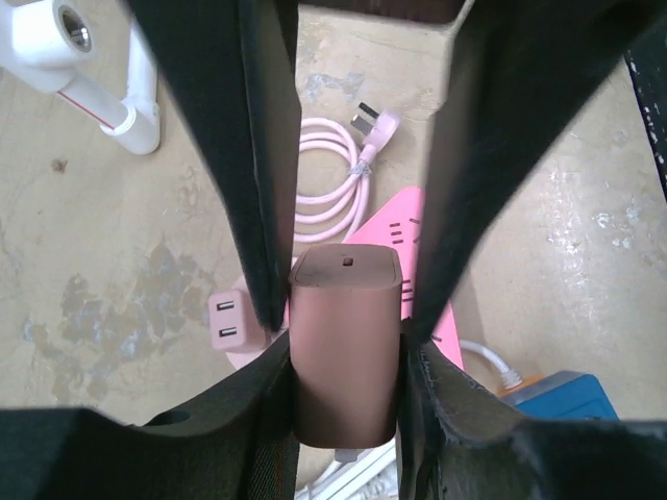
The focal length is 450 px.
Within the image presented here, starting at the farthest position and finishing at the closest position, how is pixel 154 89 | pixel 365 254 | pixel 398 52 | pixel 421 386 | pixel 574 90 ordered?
pixel 154 89 → pixel 398 52 → pixel 365 254 → pixel 421 386 → pixel 574 90

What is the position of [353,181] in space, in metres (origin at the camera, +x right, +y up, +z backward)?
(0.018, 0.057, -0.379)

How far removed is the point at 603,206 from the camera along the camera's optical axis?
34.3 centimetres

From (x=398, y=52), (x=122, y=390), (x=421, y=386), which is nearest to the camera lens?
(x=421, y=386)

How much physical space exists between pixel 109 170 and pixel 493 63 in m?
0.460

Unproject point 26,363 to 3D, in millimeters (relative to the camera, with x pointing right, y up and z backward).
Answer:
(-267, -99, -419)

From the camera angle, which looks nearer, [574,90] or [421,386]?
[574,90]

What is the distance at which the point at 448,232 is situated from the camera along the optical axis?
0.271 feet

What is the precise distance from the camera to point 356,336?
0.099m

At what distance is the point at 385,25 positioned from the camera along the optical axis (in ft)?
1.414

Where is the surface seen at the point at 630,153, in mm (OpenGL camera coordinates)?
(248, 81, -349)

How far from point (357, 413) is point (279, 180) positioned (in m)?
0.056

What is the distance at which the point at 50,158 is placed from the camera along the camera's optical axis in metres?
0.472

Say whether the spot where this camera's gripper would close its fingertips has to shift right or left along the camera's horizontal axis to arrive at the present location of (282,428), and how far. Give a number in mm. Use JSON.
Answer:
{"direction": "left", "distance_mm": 19}

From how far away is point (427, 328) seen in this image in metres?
0.102

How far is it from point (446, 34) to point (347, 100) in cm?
11.4

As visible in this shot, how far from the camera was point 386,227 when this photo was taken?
1.039 feet

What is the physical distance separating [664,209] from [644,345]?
0.365ft

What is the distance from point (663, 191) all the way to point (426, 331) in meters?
0.345

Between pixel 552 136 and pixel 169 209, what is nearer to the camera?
pixel 552 136

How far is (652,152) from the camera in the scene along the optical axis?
0.345 metres

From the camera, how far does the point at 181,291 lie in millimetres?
404

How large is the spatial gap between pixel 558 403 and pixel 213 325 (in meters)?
0.221

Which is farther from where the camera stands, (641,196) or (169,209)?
(169,209)

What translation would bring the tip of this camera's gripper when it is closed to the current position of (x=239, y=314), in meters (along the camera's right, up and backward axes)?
(-0.071, -0.018, -0.160)

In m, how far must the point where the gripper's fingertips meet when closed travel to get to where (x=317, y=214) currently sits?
0.254

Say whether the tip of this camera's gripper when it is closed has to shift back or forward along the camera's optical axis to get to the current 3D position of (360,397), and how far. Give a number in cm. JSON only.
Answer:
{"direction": "back", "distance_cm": 4.6}
